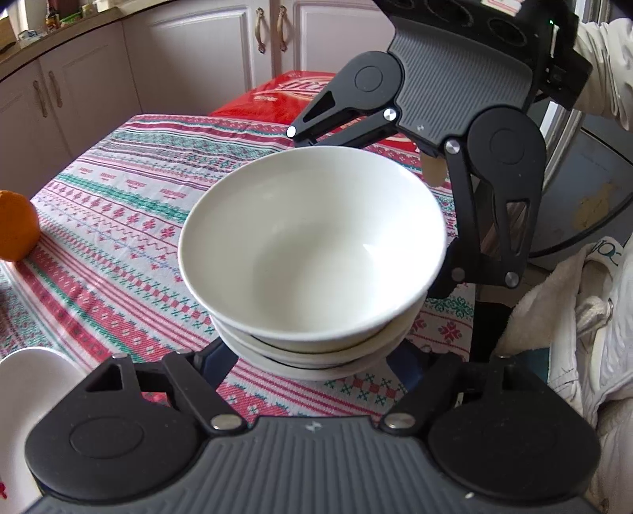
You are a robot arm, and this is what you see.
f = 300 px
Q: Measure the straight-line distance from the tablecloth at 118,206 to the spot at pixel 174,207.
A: 3.2in.
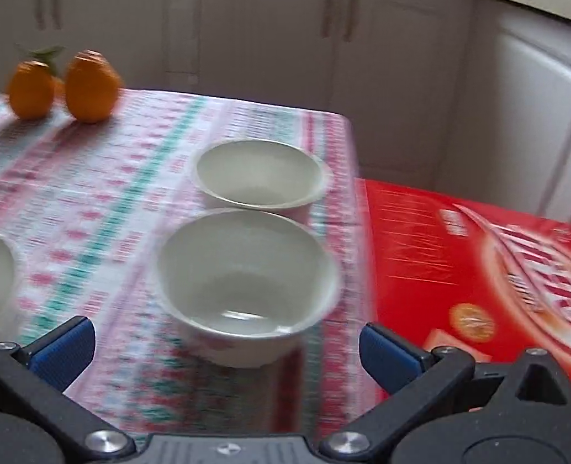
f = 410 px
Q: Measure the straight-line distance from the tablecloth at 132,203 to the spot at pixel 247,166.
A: 4.2in.
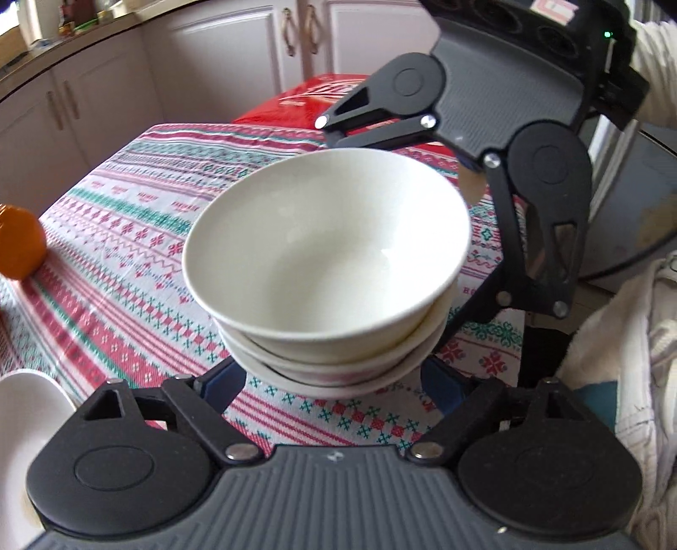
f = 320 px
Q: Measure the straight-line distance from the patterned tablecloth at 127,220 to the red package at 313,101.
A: 14.0in.
